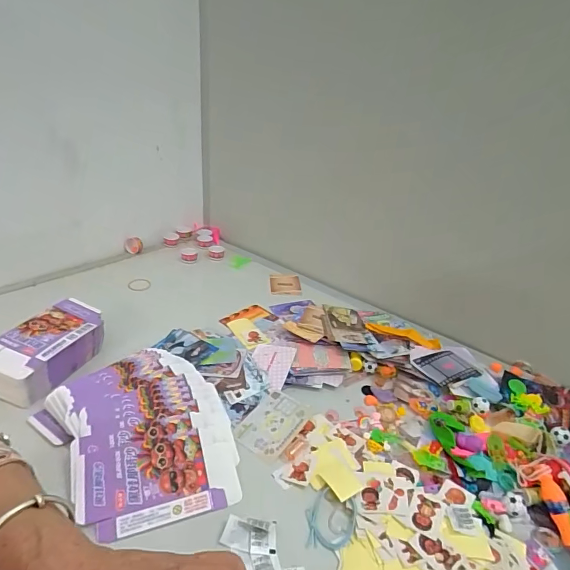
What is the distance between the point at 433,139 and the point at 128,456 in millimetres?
433

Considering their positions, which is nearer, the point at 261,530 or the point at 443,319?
the point at 261,530

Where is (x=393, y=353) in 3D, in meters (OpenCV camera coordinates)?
(0.160, 0.101, 0.580)

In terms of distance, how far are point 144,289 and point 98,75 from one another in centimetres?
37.8

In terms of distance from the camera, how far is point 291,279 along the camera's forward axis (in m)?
0.833

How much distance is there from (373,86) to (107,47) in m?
0.326

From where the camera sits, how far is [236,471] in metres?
0.424

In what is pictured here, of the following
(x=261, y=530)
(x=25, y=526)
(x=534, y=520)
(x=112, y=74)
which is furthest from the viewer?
(x=112, y=74)

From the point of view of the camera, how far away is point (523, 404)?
0.534 m

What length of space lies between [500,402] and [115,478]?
0.477m

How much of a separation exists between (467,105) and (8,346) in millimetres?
576

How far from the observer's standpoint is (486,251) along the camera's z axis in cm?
56.4

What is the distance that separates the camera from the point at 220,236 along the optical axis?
0.999 meters

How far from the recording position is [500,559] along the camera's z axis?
0.349m

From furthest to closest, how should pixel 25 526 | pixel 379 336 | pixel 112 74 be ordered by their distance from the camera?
pixel 379 336 → pixel 112 74 → pixel 25 526

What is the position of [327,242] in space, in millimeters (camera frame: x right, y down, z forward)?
(65, -65, 606)

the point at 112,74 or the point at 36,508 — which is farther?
the point at 112,74

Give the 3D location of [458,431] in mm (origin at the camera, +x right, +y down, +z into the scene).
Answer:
(211, 177, 476)

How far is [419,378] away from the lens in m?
0.570

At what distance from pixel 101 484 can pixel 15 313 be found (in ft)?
1.421

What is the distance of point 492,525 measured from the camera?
38.0cm

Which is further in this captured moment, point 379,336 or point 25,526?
point 379,336

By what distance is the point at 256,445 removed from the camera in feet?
1.494
